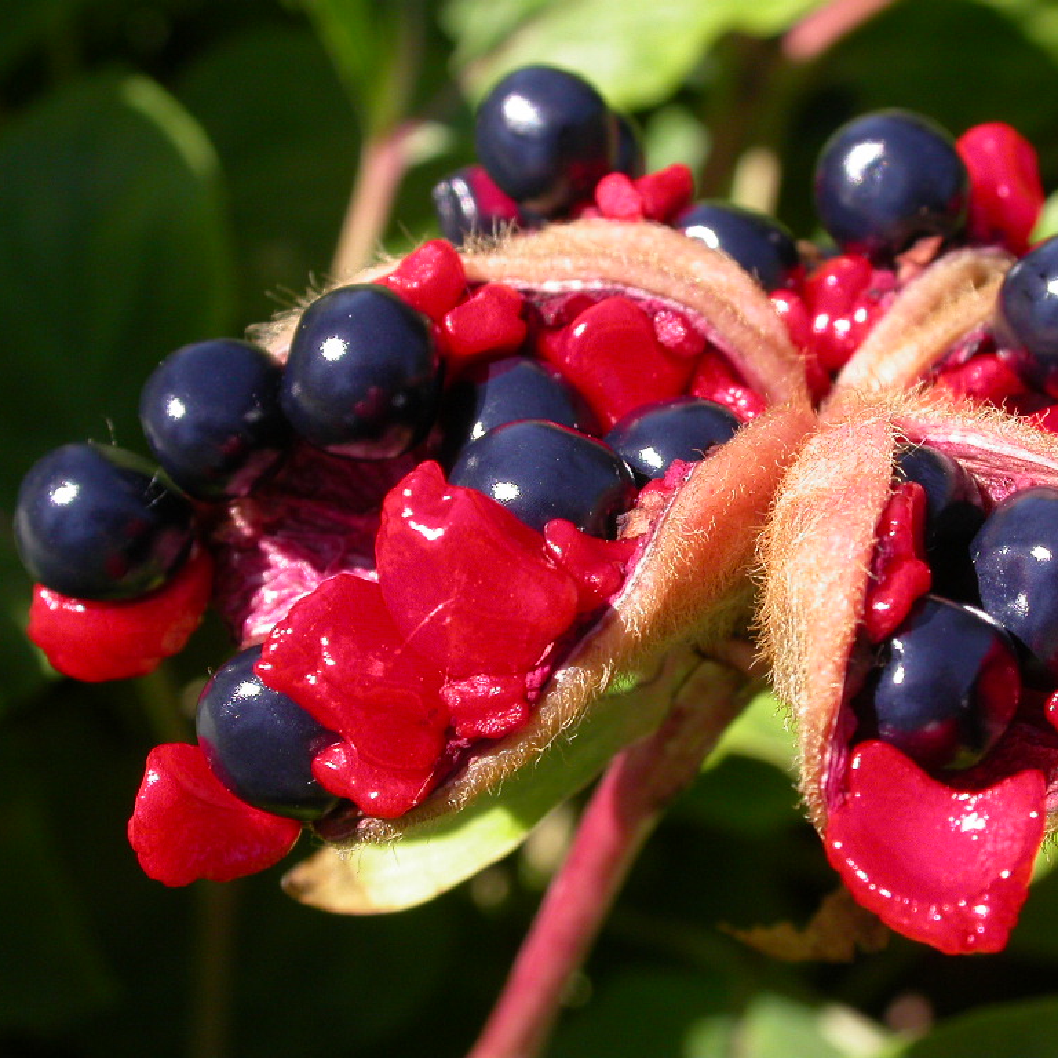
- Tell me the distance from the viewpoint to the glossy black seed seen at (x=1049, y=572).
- ~8.4 cm.
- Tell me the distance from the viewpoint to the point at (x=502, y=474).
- ~8.6 cm.
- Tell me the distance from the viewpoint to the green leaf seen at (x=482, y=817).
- ~10.3 cm.
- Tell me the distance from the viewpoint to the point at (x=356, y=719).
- ~8.3 cm.
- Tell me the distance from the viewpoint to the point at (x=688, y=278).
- ~9.5 cm.
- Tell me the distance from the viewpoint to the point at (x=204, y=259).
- ~13.8 cm.
